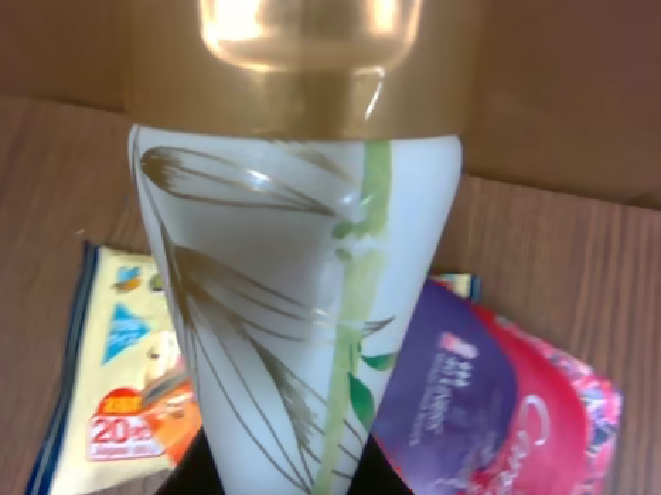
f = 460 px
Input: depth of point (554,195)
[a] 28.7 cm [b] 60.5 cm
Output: [a]
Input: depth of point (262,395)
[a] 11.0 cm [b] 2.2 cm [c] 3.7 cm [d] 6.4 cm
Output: [d]
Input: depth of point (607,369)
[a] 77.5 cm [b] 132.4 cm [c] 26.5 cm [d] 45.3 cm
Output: [c]
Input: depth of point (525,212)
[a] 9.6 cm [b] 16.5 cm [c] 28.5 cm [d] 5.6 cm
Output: [c]
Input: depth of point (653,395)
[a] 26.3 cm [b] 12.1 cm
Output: [a]
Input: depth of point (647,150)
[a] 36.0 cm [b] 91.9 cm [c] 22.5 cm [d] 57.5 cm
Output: [c]
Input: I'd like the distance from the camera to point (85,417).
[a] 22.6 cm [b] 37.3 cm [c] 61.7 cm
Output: [a]
